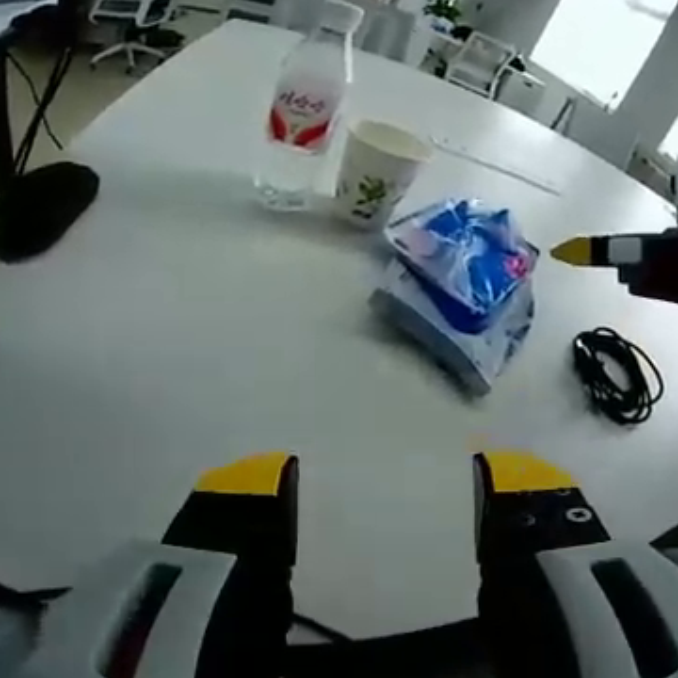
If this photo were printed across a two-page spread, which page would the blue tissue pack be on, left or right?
right
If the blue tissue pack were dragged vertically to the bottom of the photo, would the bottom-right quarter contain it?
yes
